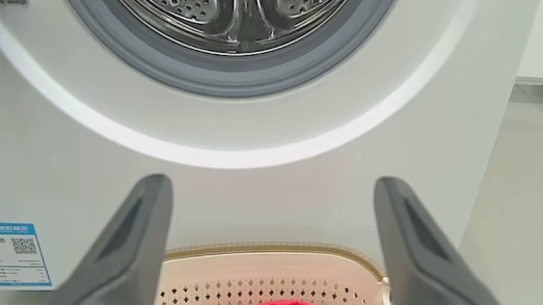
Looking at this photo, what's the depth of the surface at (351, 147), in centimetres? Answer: It's roughly 50.3 cm from the lens.
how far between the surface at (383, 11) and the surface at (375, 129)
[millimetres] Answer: Just about 115 mm.
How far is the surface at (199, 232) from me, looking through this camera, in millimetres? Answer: Its depth is about 561 mm.
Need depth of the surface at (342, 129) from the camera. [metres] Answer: Somewhere near 0.505 m.
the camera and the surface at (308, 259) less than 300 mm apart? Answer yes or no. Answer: No.
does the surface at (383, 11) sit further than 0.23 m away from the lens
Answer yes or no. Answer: Yes.
